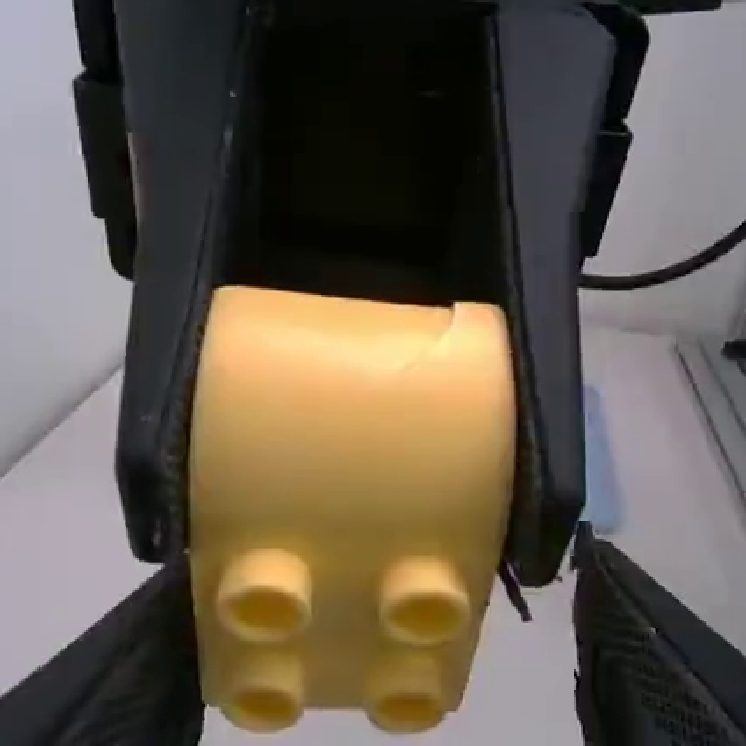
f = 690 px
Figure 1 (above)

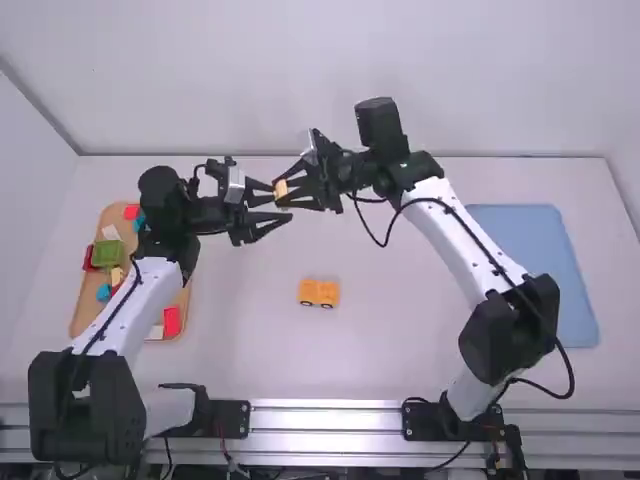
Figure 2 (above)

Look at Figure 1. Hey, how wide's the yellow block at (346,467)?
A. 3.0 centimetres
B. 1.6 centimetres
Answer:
A. 3.0 centimetres
